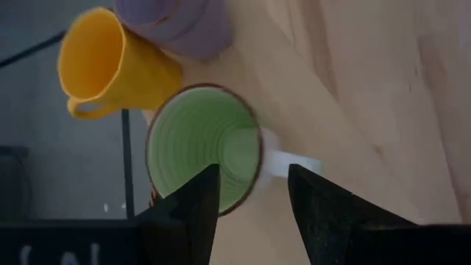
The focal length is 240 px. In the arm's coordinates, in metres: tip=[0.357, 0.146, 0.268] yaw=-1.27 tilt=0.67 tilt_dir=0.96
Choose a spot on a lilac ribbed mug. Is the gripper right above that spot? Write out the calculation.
Lilac ribbed mug: pixel (184, 25)
Going straight down, the gripper lands at: (325, 174)
Offset right in the image: about -0.073 m
Offset up in the image: about 0.118 m
Image right, in the arm's axes = (cos(yaw), sin(yaw)) = (cos(-1.27), sin(-1.27)) = (0.296, -0.955)
Image up, in the arm's axes = (-sin(yaw), cos(yaw)) = (0.955, 0.296)
Move = offset right * image right + offset up * image up = -0.073 * (0.296, -0.955) + 0.118 * (0.955, 0.296) = (0.091, 0.105) m
Target = tip + move = (0.357, 0.146) + (0.091, 0.105) = (0.448, 0.251) m
Length of the move = sqrt(0.091^2 + 0.105^2) = 0.139 m
Lined up (within 0.02 m)? 0.139 >= 0.02, so no
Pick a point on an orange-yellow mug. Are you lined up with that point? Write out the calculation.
Orange-yellow mug: pixel (118, 73)
Going straight down, the gripper lands at: (325, 174)
Offset right in the image: about -0.129 m
Offset up in the image: about 0.083 m
Image right, in the arm's axes = (cos(yaw), sin(yaw)) = (cos(-1.27), sin(-1.27)) = (0.296, -0.955)
Image up, in the arm's axes = (-sin(yaw), cos(yaw)) = (0.955, 0.296)
Move = offset right * image right + offset up * image up = -0.129 * (0.296, -0.955) + 0.083 * (0.955, 0.296) = (0.041, 0.148) m
Target = tip + move = (0.357, 0.146) + (0.041, 0.148) = (0.398, 0.294) m
Length of the move = sqrt(0.041^2 + 0.148^2) = 0.154 m
Lined up (within 0.02 m)? 0.154 >= 0.02, so no
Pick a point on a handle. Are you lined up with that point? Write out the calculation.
Handle: pixel (76, 114)
Going straight down, the gripper lands at: (325, 174)
Offset right in the image: about -0.201 m
Offset up in the image: about 0.059 m
Image right, in the arm's axes = (cos(yaw), sin(yaw)) = (cos(-1.27), sin(-1.27)) = (0.296, -0.955)
Image up, in the arm's axes = (-sin(yaw), cos(yaw)) = (0.955, 0.296)
Move = offset right * image right + offset up * image up = -0.201 * (0.296, -0.955) + 0.059 * (0.955, 0.296) = (-0.003, 0.209) m
Target = tip + move = (0.357, 0.146) + (-0.003, 0.209) = (0.354, 0.355) m
Length of the move = sqrt((-0.003)^2 + 0.209^2) = 0.209 m
Lined up (within 0.02 m)? 0.209 >= 0.02, so no
